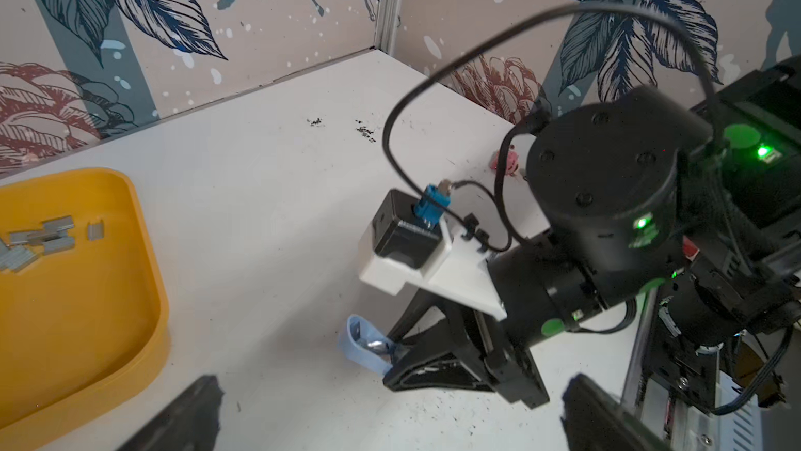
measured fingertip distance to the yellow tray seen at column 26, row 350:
40.5 centimetres
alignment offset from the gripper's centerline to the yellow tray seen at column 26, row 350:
left: 32.7 centimetres and down: 17.4 centimetres
